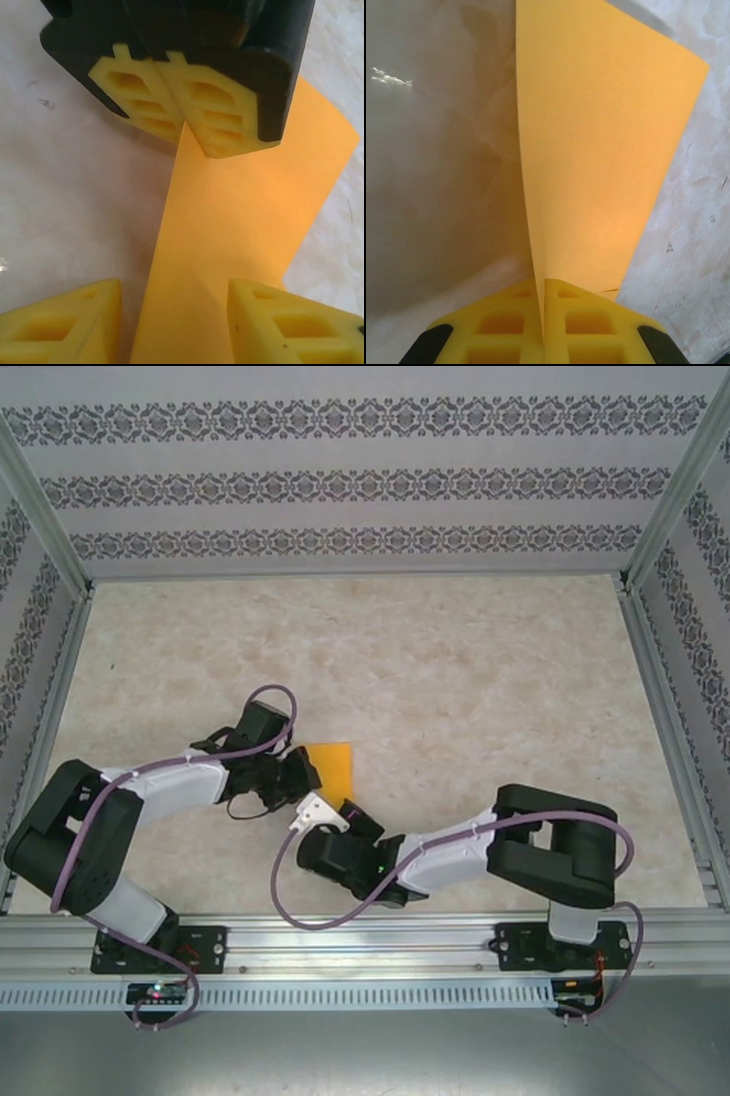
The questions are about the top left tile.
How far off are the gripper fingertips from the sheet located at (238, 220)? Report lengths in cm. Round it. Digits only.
5
